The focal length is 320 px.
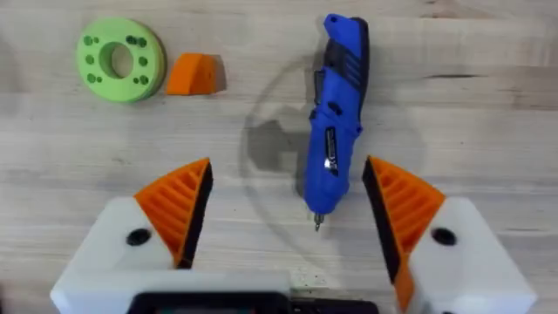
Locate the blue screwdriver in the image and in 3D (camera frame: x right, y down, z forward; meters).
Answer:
[336, 139], at (0.053, -0.013, 0.318)

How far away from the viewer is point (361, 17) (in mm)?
334

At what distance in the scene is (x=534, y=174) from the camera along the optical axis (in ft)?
1.178

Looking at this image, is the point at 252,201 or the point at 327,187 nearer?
the point at 327,187

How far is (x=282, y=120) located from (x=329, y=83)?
7.2cm

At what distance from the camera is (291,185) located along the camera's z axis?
374mm

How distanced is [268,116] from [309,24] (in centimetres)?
10.7

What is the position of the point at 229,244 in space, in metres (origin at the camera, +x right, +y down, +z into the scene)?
(-0.066, 0.114, 0.393)

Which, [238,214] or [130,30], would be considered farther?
[238,214]

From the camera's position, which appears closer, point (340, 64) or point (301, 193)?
point (340, 64)

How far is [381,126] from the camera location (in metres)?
0.356

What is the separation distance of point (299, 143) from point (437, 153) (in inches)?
6.12

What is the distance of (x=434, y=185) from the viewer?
36.7cm

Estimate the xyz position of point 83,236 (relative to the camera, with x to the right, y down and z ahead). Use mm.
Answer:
(-252, 107, 402)

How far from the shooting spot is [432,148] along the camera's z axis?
358 millimetres

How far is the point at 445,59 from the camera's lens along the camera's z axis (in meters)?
0.339

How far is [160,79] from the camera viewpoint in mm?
351

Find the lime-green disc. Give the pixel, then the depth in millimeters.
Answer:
[120,59], 354 millimeters

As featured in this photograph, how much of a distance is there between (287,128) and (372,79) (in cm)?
10.7
